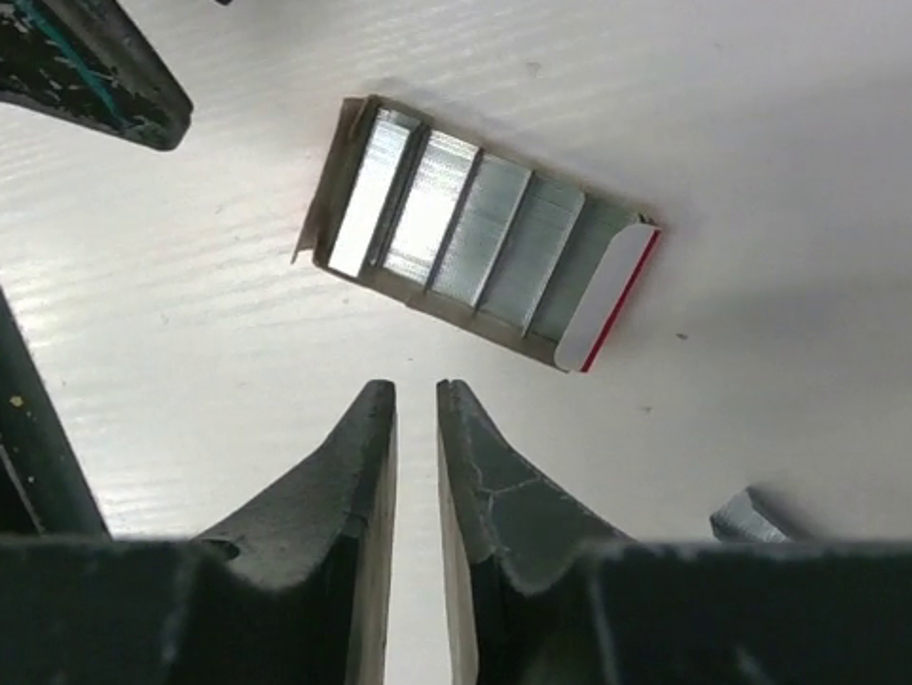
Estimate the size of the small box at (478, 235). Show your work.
Physical size ≈ 7.5 cm
Endpoints: (323, 170), (625, 298)
Size in the image = √((625 − 323)² + (298 − 170)²) = 328 px
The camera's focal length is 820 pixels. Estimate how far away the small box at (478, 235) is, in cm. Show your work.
Depth = focal length × physical size ÷ size in the image = 820 × 7.5 ÷ 328 = 18.8 cm
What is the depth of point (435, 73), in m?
0.180
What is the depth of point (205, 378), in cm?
22.0
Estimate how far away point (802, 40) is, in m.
0.164
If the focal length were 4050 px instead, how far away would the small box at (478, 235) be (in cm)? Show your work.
Depth = focal length × physical size ÷ size in the image = 4050 × 7.5 ÷ 328 = 92.6 cm
